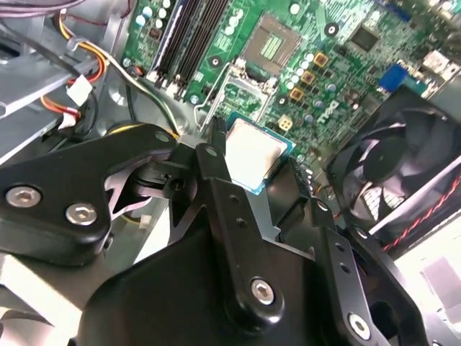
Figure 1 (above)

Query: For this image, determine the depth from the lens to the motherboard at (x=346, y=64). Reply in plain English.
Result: It's about 26.2 cm away.
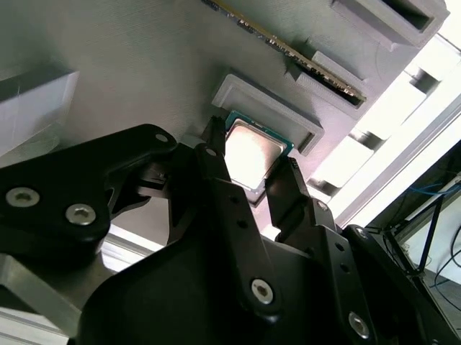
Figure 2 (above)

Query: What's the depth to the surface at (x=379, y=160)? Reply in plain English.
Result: Maybe 17.4 cm.
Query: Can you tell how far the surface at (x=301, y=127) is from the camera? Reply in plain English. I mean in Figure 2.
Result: It's 14.6 cm away.
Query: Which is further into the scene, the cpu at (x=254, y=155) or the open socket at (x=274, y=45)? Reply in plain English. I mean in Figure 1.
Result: I'd go with the open socket.
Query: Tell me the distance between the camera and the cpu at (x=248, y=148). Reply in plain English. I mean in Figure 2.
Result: It's roughly 14.7 cm from the lens.
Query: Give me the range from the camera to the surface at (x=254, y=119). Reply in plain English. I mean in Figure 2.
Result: That's 14.6 cm.
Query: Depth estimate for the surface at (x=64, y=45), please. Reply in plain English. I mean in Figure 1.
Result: I'd say 25.4 cm.
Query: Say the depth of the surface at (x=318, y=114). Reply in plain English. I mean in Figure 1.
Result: 29.2 cm, roughly.
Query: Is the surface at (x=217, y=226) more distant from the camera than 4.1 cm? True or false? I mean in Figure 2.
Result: True.
